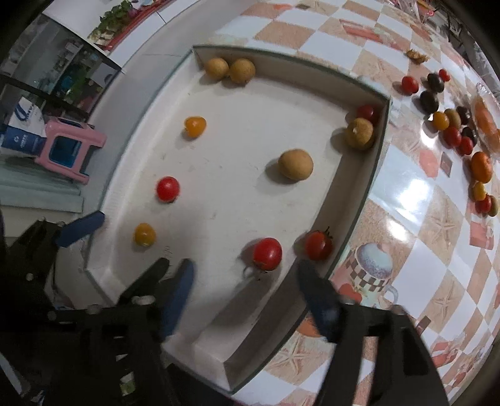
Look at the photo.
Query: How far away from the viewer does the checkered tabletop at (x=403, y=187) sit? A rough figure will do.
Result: 131 millimeters.
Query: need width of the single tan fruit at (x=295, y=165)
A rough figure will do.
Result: 27 millimeters.
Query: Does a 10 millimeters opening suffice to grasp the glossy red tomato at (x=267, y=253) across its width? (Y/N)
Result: N.
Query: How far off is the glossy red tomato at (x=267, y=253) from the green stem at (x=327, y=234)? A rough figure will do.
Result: 46 millimeters.
